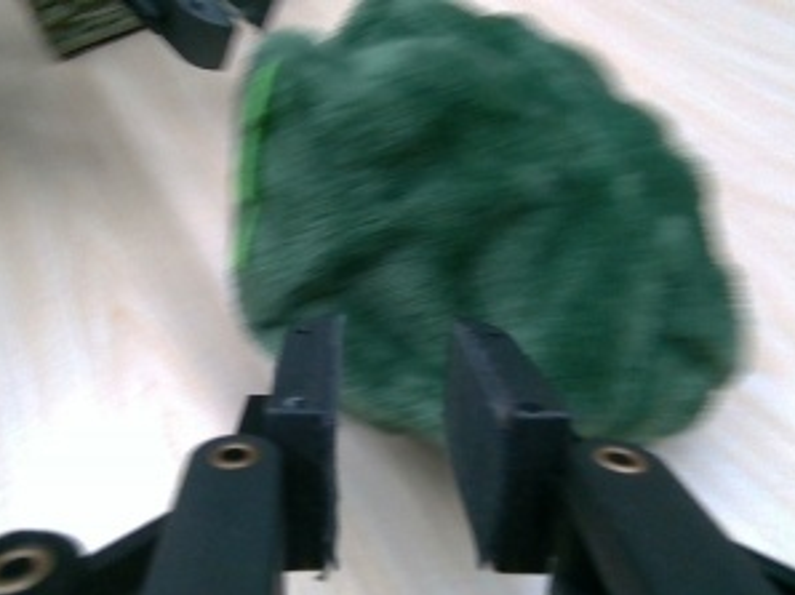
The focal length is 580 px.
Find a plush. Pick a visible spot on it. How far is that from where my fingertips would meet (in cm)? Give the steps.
Where the fingertips would meet: at (381, 353), depth: about 11.2 cm
Plush: at (492, 228), depth: about 13.4 cm
Forward = object depth - fingertip depth = 13.4 - 11.2 = 2.2 cm
Right of the fingertips: about 2.7 cm
Down from the fingertips: about -2.8 cm
Total distance = sqrt(forward^2 + right^2 + down^2) = sqrt(2.2^2 + 2.7^2 + (-2.8)^2) = 4.5 cm
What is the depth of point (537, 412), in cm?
7.3
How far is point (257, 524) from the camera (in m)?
0.06
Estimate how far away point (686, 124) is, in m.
0.24
